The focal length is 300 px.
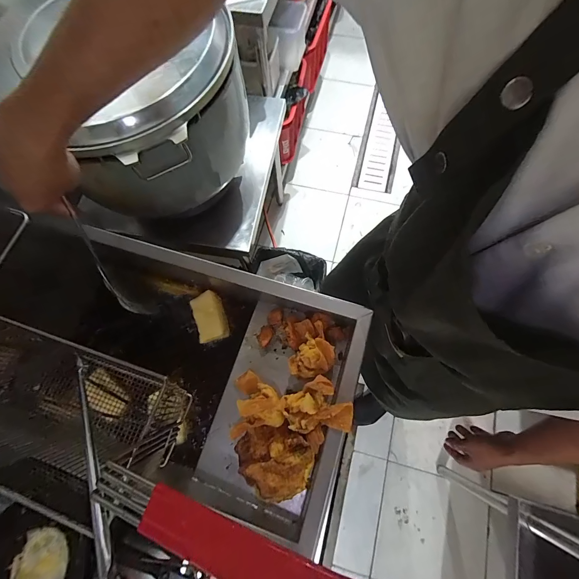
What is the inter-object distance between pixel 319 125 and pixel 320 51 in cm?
36.7

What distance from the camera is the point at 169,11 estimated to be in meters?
0.249

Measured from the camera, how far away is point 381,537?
1215 mm

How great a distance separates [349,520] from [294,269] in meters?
1.039

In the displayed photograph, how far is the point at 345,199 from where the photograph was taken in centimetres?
171.2

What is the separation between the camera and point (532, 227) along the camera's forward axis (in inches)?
7.45

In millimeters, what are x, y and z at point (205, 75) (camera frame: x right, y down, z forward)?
(-156, -396, 560)

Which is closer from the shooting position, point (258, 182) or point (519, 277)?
point (519, 277)

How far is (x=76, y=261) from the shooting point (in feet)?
2.118

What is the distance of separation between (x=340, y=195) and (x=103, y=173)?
1.351m

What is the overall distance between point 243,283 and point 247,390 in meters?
0.198

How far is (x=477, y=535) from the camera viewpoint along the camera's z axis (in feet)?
4.035

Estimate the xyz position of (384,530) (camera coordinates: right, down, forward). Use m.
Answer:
(0.382, 0.974, 1.222)

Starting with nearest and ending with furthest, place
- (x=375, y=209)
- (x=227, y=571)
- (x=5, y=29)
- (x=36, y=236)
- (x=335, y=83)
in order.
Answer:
1. (x=227, y=571)
2. (x=36, y=236)
3. (x=5, y=29)
4. (x=375, y=209)
5. (x=335, y=83)

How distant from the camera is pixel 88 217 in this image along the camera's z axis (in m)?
0.867

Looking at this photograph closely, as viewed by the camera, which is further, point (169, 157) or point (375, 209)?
point (375, 209)

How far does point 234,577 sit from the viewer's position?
188 millimetres

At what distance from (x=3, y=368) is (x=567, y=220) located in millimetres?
725

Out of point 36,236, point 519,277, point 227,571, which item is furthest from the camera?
point 36,236

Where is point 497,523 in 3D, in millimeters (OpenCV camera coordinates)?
(637, 719, 929)

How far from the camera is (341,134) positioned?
6.114ft

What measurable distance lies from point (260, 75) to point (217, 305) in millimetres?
923
